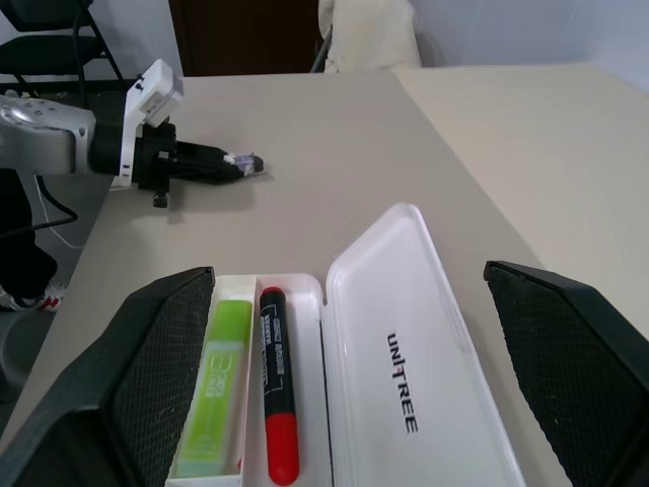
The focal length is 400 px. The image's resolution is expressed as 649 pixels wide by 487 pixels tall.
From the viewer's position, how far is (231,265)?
1.087 ft

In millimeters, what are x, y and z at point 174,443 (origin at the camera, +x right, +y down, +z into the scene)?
(-26, 37, 73)

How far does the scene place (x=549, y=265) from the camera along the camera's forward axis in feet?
1.091

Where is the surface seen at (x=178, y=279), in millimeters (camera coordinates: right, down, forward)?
(-30, 8, 86)

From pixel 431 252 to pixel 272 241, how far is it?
0.558 ft

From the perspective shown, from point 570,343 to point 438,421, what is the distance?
0.118m

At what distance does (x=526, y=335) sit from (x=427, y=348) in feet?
0.372

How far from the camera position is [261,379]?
0.249 meters

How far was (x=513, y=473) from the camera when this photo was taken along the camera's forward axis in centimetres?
13.8

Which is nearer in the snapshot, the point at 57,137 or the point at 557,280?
the point at 557,280

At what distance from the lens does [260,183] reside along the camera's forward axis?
0.412m

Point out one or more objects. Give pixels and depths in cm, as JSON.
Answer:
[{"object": "case", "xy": [407, 345], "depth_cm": 20.4}]

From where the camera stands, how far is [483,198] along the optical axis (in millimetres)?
404

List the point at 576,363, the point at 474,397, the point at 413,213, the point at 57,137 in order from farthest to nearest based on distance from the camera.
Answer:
the point at 57,137, the point at 413,213, the point at 474,397, the point at 576,363

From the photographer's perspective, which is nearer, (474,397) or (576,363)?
(576,363)

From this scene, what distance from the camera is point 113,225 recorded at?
36.9 cm

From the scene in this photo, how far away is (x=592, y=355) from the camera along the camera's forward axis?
0.211ft
